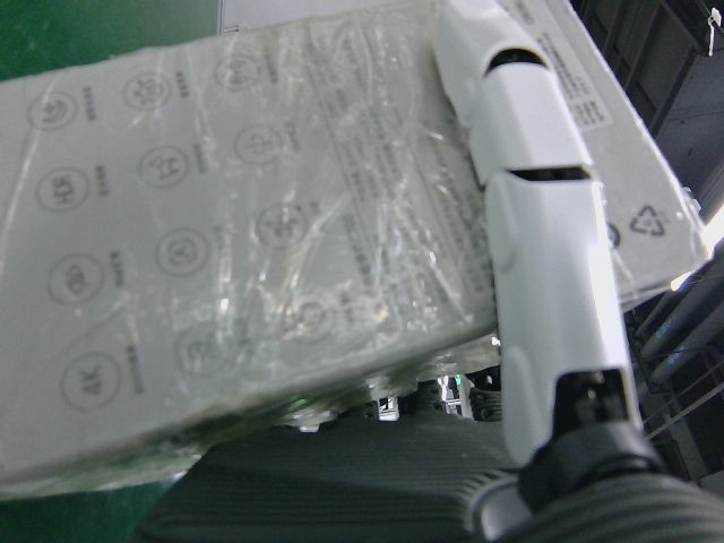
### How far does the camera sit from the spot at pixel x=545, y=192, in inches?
4.4 inches

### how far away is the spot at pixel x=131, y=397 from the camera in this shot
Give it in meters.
0.178 meters

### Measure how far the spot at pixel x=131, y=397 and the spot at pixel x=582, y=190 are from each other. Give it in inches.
6.1 inches

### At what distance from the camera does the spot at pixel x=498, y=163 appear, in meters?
0.123 meters

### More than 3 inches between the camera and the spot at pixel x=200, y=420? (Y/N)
Y

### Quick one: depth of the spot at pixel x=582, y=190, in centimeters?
11.5 centimeters

